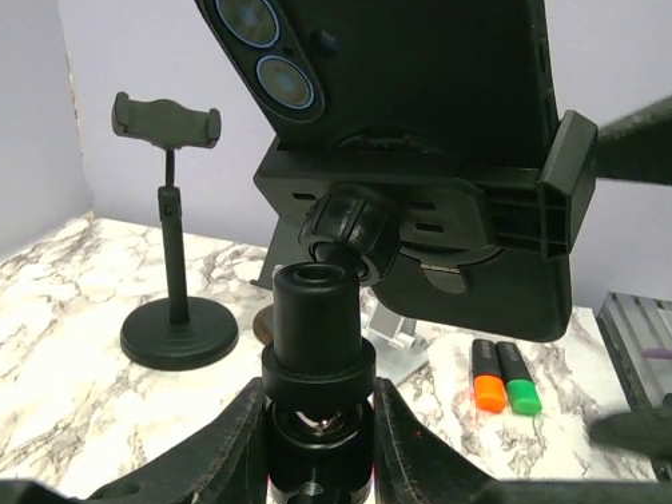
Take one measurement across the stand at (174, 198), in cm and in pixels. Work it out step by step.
Actual size: about 22.6 cm
Endpoints: (172, 103), (180, 369)
Size in pixels = sqrt((180 - 172)^2 + (369 - 103)^2) = 266 px
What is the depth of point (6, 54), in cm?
58.0
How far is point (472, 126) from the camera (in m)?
0.112
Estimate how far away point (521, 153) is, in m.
0.114
